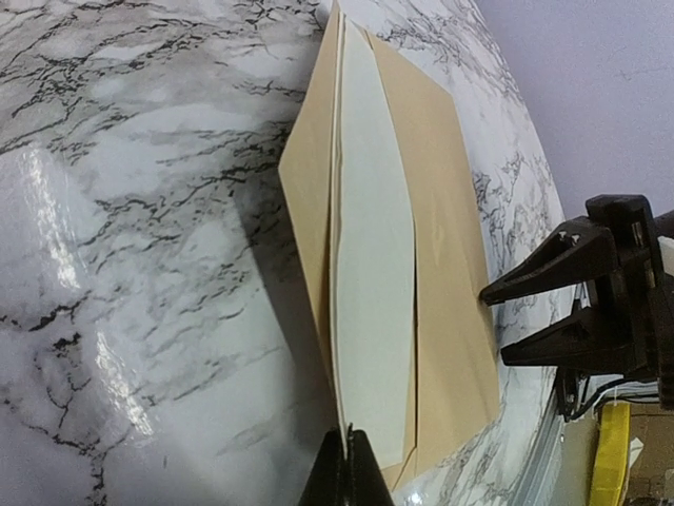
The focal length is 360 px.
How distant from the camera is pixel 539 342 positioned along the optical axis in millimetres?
194

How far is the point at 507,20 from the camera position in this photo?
43.7 cm

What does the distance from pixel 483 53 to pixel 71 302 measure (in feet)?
1.454

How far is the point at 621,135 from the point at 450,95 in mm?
408

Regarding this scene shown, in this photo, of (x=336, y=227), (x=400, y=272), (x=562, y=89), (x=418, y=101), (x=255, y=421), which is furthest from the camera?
(x=562, y=89)

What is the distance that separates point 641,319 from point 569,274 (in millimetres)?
54

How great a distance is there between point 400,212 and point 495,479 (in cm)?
18.0

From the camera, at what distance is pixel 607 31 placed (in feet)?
1.186

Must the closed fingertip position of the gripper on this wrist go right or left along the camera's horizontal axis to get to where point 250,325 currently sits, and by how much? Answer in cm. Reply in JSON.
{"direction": "left", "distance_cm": 2.7}

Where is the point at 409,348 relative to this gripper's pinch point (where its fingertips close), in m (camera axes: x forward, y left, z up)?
(0.046, -0.025, 0.018)

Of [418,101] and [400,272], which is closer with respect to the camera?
[400,272]

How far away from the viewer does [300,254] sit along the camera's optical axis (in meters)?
0.109

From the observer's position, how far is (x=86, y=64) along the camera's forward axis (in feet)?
0.230

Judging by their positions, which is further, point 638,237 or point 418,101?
point 418,101

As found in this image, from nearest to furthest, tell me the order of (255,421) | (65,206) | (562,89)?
(65,206)
(255,421)
(562,89)

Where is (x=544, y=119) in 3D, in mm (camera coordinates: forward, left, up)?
(470, -317, 221)

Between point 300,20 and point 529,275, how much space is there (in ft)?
0.560

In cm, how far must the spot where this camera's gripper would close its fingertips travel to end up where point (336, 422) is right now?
1.7

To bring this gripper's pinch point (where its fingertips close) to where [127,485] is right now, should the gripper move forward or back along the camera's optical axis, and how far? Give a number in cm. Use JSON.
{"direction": "back", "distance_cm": 3.1}

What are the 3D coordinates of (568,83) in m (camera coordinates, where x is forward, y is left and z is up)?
(0.430, -0.348, 0.273)

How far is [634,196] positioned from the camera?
0.145m

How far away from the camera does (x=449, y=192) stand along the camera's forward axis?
7.44 inches

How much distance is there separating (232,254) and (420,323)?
87 millimetres

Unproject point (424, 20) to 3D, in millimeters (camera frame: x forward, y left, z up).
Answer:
(238, -66, 193)

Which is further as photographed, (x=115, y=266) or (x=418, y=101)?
(x=418, y=101)

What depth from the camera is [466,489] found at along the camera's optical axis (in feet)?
0.522

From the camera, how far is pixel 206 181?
94mm
